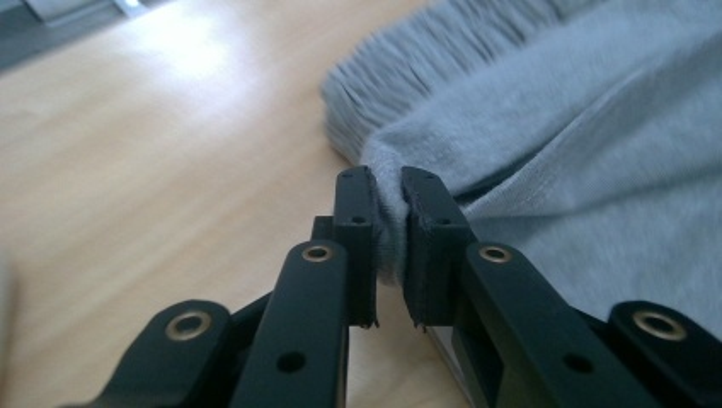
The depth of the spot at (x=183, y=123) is 19 cm.
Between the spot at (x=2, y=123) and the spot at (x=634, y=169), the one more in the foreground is the spot at (x=634, y=169).
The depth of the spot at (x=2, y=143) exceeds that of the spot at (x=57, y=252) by 3 cm.
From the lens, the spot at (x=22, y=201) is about 17 cm away.
